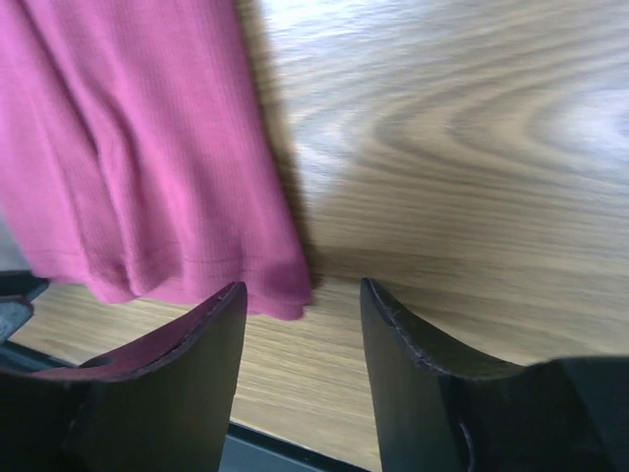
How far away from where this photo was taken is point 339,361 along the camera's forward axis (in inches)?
7.05

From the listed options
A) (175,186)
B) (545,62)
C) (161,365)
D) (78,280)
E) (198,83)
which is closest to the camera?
(161,365)

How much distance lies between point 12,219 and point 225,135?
0.161m

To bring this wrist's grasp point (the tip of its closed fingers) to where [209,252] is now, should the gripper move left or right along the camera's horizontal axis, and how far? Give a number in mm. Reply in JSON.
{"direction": "left", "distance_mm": 39}

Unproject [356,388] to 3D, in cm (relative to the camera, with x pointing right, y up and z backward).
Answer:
(1.9, -7.1, -18.4)

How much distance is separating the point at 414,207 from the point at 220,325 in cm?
7.0

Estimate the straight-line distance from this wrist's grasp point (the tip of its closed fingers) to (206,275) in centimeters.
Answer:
4.5

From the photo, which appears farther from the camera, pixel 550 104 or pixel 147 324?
pixel 147 324

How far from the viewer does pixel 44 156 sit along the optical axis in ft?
0.601

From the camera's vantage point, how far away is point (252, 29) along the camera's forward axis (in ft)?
0.390

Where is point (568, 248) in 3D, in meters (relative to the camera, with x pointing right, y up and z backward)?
(0.073, -0.003, -0.111)

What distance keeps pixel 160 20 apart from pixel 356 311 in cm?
12.6

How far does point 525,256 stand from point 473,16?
0.069m

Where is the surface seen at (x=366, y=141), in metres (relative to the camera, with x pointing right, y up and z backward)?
(0.015, 0.030, -0.121)

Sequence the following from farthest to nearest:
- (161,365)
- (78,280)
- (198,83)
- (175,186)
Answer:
(78,280), (175,186), (198,83), (161,365)

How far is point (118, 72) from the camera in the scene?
0.143m

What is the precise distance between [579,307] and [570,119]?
0.192 feet

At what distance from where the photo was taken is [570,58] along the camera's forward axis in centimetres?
9.0

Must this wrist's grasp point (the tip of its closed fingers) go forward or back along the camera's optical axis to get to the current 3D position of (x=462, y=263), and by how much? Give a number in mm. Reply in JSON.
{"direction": "back", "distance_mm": 21}

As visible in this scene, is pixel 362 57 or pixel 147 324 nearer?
pixel 362 57

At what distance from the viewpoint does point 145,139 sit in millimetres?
151

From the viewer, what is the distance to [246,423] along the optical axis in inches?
9.75

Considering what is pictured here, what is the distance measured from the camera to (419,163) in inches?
4.64

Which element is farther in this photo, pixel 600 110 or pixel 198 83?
pixel 198 83

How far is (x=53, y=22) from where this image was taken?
0.468 ft

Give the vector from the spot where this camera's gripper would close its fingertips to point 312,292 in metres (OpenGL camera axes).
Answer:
(0.003, -0.003, -0.015)

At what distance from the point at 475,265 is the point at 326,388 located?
0.105m
